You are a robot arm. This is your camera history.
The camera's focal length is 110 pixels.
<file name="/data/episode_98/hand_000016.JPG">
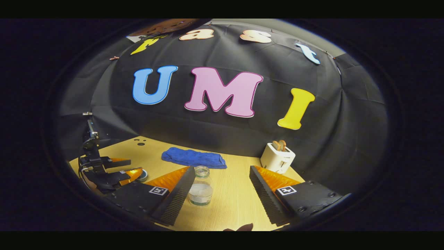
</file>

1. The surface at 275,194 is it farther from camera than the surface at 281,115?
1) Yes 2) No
2)
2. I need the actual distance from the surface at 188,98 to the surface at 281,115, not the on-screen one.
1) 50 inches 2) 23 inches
2)
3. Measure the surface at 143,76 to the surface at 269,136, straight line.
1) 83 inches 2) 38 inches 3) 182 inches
2)
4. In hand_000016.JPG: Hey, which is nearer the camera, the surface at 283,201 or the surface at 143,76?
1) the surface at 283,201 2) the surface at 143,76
1)
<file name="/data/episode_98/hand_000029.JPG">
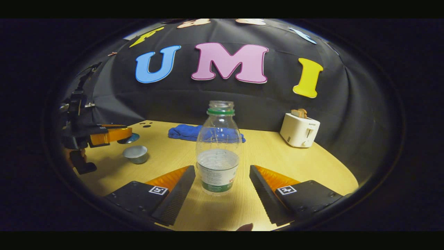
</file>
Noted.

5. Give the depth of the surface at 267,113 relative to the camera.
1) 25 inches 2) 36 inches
1)
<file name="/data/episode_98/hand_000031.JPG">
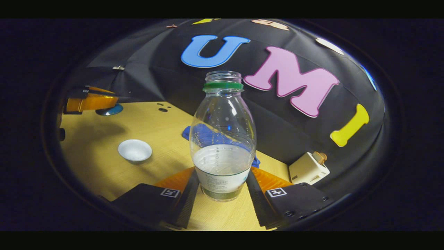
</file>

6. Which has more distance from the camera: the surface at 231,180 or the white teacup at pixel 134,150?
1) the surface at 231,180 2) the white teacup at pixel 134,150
2)
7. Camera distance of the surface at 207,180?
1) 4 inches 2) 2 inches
1)
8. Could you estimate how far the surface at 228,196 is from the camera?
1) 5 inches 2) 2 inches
1)
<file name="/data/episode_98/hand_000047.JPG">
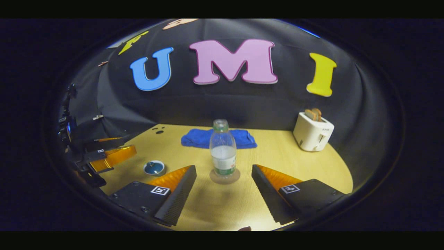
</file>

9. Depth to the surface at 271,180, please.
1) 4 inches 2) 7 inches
1)
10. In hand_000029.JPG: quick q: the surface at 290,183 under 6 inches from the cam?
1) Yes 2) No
1)
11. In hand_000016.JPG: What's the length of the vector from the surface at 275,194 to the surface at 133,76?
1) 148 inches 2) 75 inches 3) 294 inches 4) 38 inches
4)
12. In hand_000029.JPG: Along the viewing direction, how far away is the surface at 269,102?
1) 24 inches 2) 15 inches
1)
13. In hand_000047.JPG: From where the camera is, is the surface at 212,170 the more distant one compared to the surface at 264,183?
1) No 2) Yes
2)
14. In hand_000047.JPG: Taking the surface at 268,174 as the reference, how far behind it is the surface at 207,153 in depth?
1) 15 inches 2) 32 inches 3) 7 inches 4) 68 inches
1)
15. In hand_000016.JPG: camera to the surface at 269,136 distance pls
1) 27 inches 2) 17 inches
1)
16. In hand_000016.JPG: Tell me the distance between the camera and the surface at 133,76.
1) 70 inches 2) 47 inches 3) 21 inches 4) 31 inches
3)
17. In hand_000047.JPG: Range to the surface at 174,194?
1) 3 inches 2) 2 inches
1)
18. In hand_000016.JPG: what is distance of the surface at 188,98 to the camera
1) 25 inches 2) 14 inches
1)
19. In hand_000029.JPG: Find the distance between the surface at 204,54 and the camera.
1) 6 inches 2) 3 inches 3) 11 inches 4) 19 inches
4)
